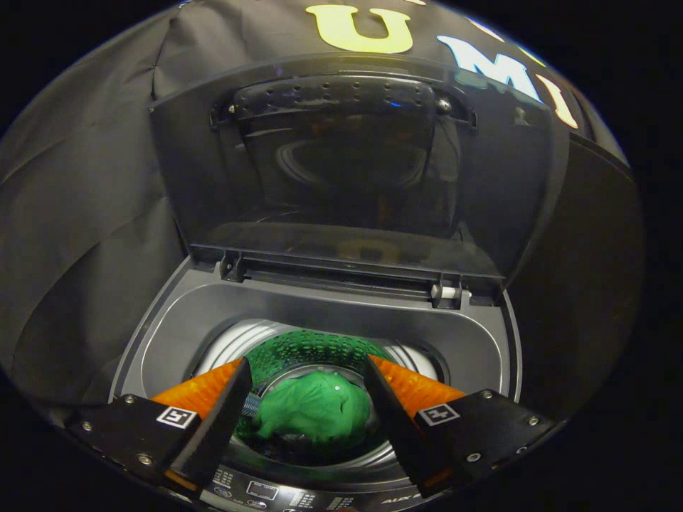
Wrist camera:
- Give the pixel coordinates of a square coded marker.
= (177,417)
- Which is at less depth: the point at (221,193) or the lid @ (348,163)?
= lid @ (348,163)
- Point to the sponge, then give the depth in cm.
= can't see any sponge
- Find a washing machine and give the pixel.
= (462,341)
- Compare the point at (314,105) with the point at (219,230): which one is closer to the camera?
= point at (314,105)
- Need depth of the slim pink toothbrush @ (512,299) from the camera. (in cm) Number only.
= no slim pink toothbrush visible
